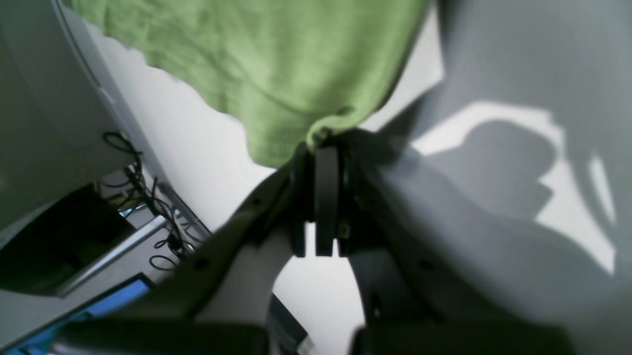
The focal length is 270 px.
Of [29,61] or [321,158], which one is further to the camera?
[29,61]

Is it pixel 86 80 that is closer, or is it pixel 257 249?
pixel 257 249

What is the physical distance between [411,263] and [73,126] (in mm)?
706

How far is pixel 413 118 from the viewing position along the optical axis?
116 millimetres

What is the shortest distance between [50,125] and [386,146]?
665mm

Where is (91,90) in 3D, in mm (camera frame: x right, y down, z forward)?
(-444, -174, 512)

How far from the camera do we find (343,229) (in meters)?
0.10

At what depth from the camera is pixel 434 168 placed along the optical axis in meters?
0.12

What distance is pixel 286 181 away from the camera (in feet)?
0.32

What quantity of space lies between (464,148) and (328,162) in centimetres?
5.8

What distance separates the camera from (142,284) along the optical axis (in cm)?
72.5

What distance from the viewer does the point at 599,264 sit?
0.324 ft

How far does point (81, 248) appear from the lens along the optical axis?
1.01 meters

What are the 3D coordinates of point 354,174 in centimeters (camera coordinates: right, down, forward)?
(1.2, -0.2, 9.7)

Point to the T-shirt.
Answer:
[277,64]

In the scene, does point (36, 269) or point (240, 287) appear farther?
point (36, 269)

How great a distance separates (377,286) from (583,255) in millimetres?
88

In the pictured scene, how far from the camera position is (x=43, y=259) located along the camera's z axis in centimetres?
93.5
